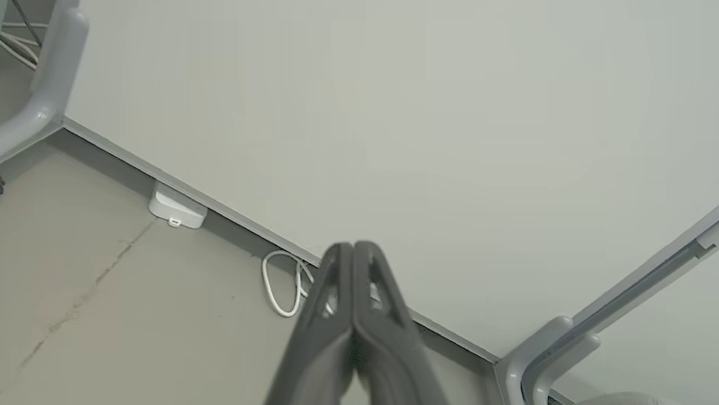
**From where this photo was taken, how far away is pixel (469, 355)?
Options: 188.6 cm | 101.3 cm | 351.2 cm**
101.3 cm

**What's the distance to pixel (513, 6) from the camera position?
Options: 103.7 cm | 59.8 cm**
59.8 cm

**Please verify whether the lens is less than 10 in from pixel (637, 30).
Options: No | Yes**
No

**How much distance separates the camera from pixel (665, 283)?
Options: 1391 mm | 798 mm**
798 mm

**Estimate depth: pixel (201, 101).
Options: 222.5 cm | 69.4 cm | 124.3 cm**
69.4 cm

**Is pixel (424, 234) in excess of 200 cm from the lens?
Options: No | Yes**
No

